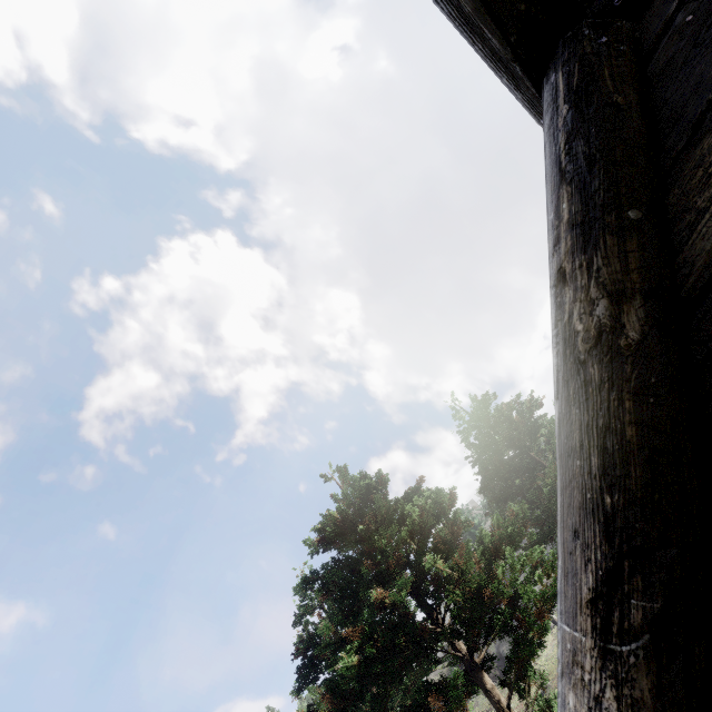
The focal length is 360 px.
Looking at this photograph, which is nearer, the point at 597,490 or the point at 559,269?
the point at 597,490

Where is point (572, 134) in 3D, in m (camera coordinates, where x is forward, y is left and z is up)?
(1.45, -0.88, 0.90)

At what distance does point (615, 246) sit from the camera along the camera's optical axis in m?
1.25

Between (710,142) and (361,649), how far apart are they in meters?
6.88

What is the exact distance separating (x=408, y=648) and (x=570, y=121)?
7.54 metres

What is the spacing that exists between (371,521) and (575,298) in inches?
281

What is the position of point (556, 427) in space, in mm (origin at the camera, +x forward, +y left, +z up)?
(1341, -756, -270)

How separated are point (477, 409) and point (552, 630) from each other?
2888 centimetres

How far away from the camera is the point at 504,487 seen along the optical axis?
14.0 metres

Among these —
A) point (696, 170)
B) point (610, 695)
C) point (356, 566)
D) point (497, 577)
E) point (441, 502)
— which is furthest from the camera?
point (356, 566)

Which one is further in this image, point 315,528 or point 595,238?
point 315,528

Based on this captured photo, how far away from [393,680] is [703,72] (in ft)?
30.4

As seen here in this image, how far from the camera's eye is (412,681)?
12.5 meters

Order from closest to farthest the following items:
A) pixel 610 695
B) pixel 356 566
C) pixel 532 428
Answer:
pixel 610 695, pixel 356 566, pixel 532 428

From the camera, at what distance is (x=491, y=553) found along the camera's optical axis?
7.11 metres

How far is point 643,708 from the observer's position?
0.93 m

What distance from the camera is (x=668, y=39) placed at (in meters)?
1.40

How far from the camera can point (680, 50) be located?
4.47ft

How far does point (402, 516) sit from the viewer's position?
8.37m

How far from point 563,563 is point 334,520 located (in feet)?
24.0

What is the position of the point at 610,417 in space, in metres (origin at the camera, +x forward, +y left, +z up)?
(1.11, -0.79, -0.19)

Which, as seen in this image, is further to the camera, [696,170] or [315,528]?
[315,528]

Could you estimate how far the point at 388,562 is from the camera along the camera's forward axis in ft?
21.7
